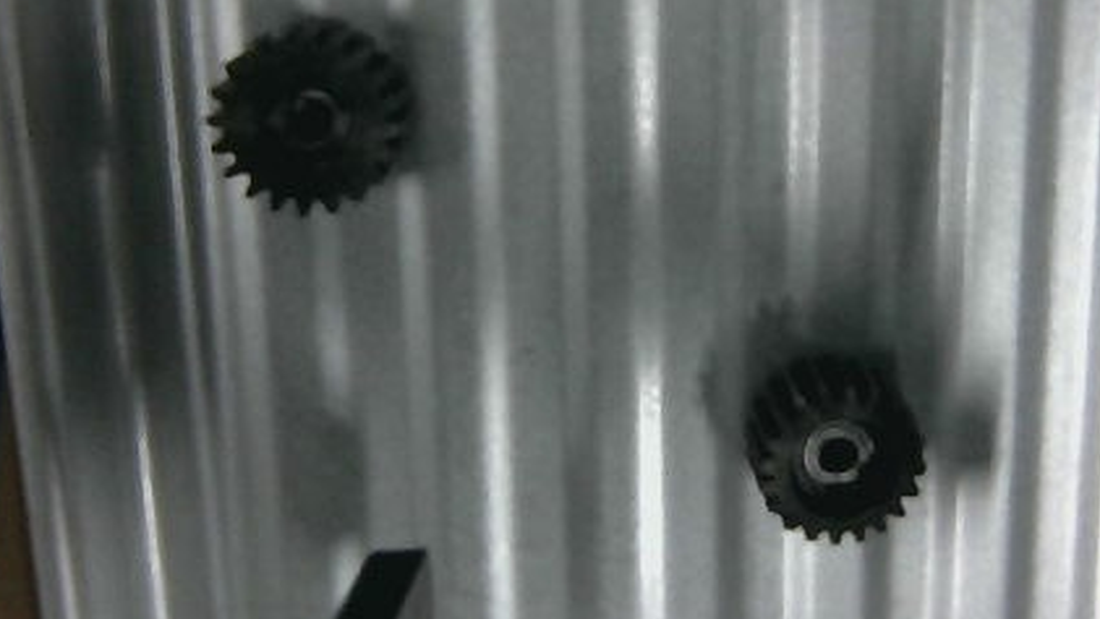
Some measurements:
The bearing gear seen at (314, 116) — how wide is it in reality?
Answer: Best guess: 0.021 metres.
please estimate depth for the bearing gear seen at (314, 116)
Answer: I'd estimate 0.137 metres.
